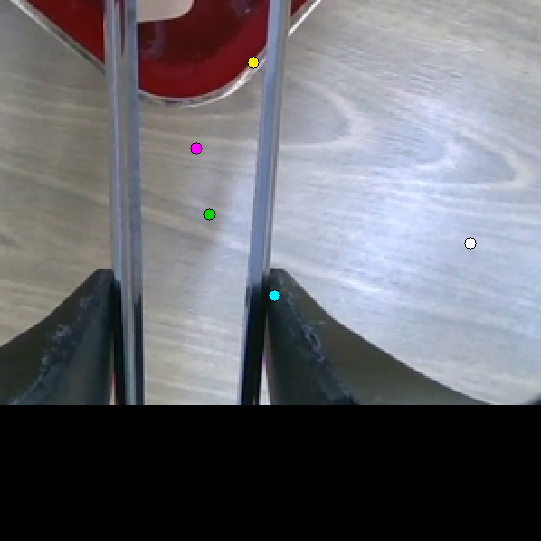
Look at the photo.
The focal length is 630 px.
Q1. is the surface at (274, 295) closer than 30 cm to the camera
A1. Yes

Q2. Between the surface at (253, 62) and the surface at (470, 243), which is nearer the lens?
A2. The surface at (253, 62)

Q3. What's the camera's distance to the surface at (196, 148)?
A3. About 22.3 cm

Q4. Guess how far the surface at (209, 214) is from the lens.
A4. About 23.3 cm

